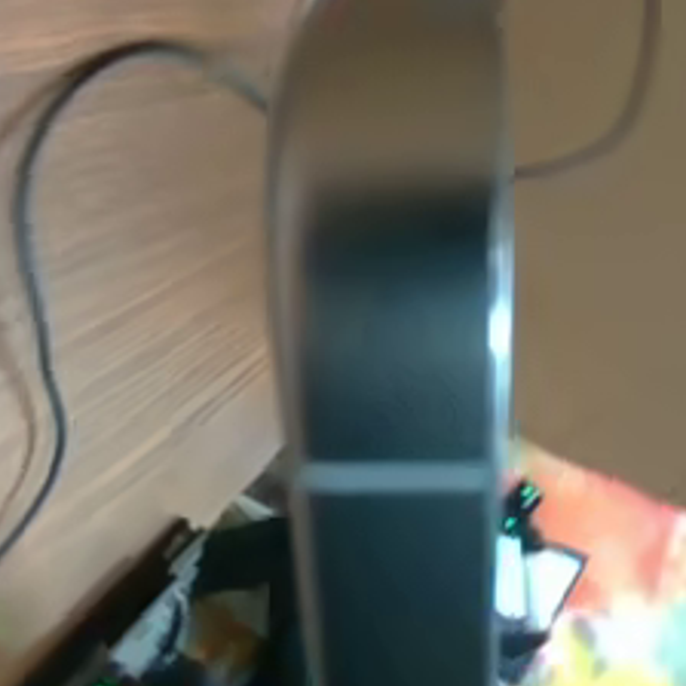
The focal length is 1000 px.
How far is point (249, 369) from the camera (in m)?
0.642
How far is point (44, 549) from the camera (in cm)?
46.8
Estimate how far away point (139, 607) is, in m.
0.603
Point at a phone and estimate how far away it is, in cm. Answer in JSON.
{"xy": [390, 356], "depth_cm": 4.6}
